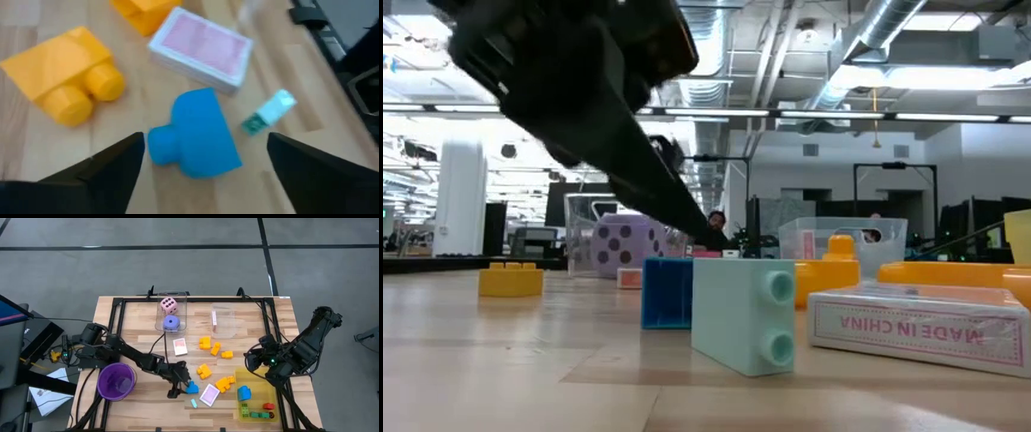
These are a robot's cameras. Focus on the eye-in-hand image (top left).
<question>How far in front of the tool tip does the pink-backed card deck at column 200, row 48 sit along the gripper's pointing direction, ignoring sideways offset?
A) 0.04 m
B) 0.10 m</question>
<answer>B</answer>
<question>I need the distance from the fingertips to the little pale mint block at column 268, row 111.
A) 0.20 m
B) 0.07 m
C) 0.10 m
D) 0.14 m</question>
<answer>B</answer>
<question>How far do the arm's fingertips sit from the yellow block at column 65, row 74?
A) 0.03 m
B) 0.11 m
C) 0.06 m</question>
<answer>B</answer>
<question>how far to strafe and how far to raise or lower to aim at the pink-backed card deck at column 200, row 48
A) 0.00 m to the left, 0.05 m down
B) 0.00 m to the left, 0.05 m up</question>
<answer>B</answer>
